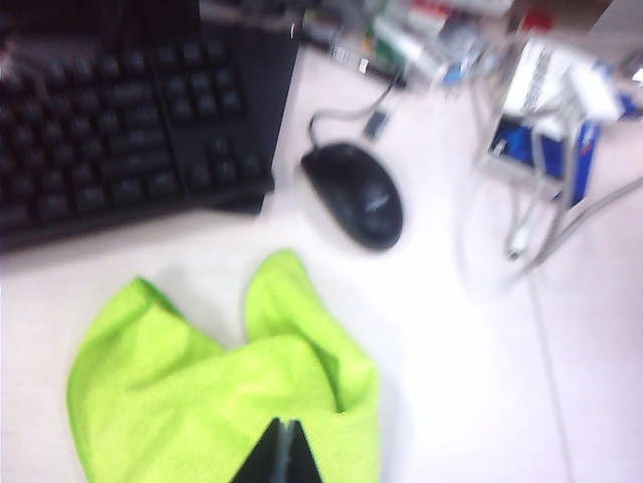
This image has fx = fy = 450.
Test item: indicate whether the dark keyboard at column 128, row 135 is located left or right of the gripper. left
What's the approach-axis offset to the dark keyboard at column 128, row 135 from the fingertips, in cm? That'd be 26.6 cm.
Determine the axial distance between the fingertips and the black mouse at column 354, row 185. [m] 0.276 m along the approach axis.
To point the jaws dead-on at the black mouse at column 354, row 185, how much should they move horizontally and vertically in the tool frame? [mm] Move 26 mm to the right and 57 mm down.
